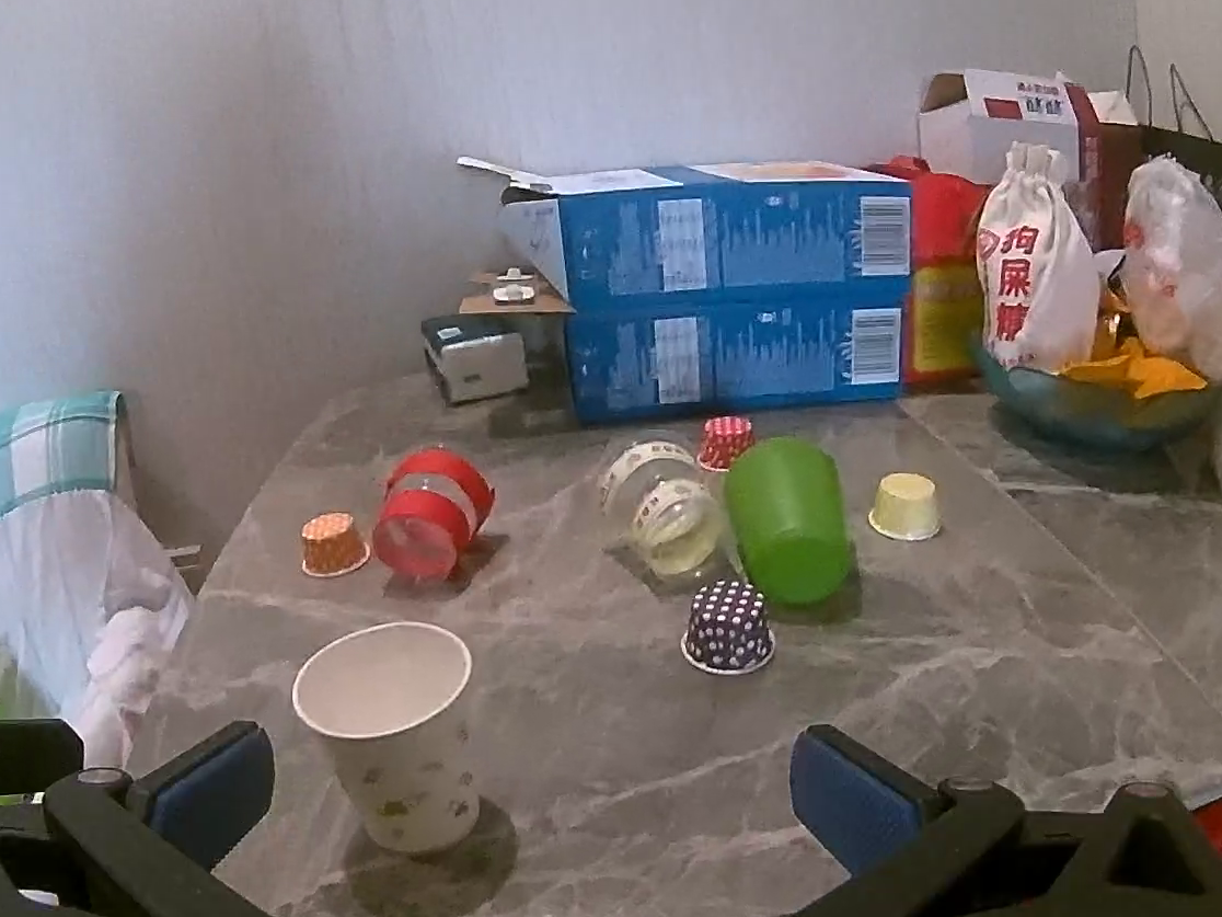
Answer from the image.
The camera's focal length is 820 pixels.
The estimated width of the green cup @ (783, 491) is 6.4 cm.
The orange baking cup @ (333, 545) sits 54.4 cm from the camera.
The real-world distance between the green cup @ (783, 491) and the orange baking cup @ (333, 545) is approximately 29.5 cm.
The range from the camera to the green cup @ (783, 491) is 44.5 cm.
